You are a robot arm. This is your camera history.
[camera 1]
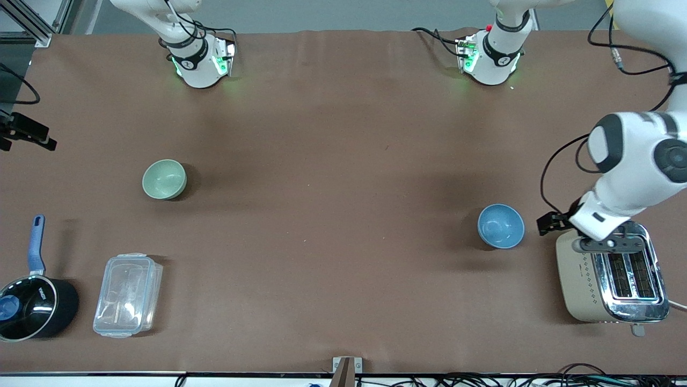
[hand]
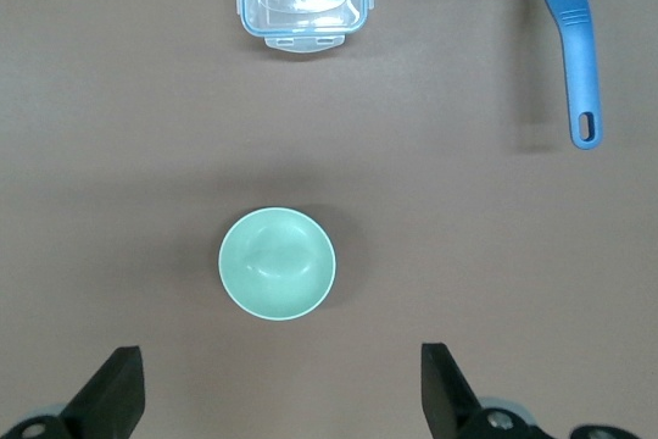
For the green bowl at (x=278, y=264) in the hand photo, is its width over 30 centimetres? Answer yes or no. no
